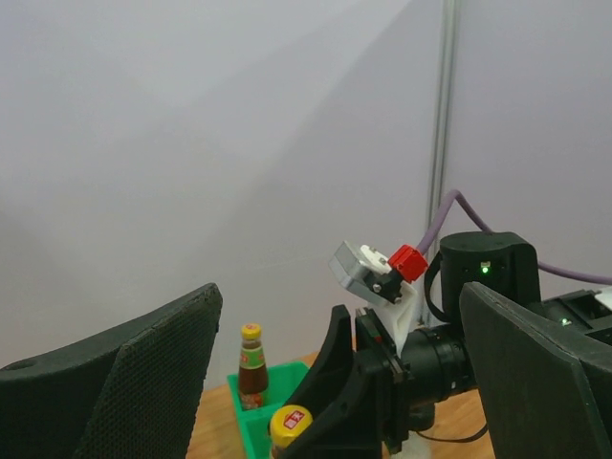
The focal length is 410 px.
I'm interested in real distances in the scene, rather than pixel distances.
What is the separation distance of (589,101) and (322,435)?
0.80 metres

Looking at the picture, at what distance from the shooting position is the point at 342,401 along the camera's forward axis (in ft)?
0.94

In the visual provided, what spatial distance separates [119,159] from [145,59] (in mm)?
159

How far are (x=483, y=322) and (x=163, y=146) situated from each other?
2.185ft

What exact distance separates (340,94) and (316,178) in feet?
0.60

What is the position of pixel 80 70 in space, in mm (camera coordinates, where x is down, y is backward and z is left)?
(-228, -619, 321)

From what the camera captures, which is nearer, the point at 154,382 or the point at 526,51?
the point at 154,382

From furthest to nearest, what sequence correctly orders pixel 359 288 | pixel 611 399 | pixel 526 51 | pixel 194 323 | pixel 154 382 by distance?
1. pixel 526 51
2. pixel 359 288
3. pixel 194 323
4. pixel 154 382
5. pixel 611 399

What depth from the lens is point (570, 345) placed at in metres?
0.08

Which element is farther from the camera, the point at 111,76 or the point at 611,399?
the point at 111,76

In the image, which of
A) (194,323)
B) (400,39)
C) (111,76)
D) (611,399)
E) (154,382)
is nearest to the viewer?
(611,399)

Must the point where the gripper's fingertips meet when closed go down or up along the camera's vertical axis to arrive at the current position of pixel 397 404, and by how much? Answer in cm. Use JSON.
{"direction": "down", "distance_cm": 10.2}

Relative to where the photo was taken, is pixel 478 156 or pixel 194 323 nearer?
pixel 194 323

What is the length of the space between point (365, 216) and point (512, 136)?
1.227ft

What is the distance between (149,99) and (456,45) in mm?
724

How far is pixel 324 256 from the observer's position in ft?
3.05

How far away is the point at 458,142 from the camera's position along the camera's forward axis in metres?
1.00

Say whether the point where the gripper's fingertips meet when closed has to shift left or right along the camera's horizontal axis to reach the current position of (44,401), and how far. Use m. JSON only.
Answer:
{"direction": "left", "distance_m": 0.049}

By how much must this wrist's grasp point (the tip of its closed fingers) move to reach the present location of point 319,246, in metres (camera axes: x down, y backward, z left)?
(0.017, -0.768, -0.020)

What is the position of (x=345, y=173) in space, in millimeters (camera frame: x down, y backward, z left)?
(-123, -913, -89)

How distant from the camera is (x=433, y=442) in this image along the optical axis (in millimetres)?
682

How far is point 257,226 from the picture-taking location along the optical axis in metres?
0.82

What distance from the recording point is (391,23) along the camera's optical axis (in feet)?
2.94

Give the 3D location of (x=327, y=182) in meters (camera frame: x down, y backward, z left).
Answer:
(-0.102, -0.892, -0.048)

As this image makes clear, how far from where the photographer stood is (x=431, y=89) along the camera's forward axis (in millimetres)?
1001

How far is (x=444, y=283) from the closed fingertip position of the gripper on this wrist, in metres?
0.20

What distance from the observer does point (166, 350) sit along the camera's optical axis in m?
0.10
